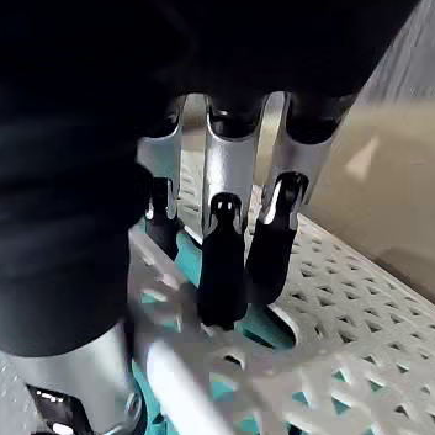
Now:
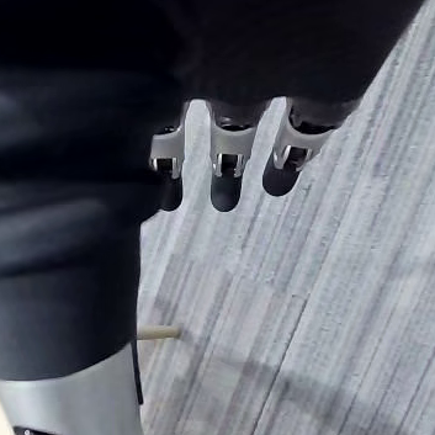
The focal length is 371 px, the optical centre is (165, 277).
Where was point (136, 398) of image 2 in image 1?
on the gripper
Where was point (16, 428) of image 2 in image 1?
on the gripper
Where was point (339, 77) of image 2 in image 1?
on the gripper
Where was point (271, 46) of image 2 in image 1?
on the gripper
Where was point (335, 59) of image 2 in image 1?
on the gripper
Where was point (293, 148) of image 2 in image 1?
on the gripper
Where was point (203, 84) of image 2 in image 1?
on the gripper
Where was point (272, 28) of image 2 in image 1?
on the gripper
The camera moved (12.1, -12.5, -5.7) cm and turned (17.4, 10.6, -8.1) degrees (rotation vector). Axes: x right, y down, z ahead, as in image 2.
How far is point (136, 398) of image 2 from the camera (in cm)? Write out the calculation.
Same point in image 1: it moves with the camera, so can't triangulate
Depth ≈ 7.3 cm
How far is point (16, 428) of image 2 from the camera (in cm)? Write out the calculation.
Same point in image 1: it moves with the camera, so can't triangulate
Depth ≈ 6.5 cm
